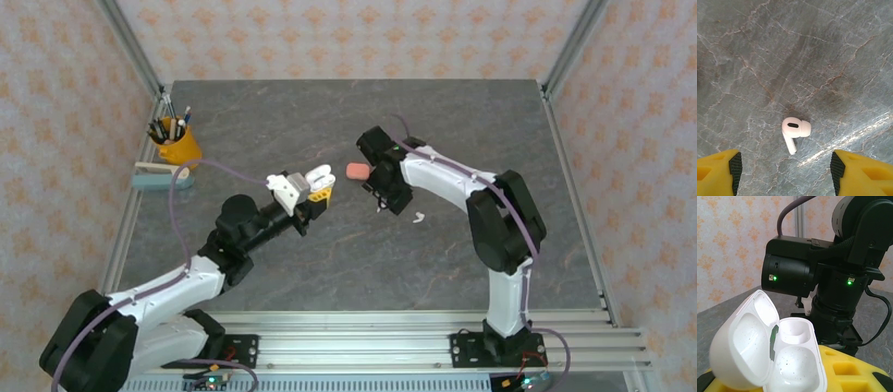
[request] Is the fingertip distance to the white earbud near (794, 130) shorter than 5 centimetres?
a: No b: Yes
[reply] b: Yes
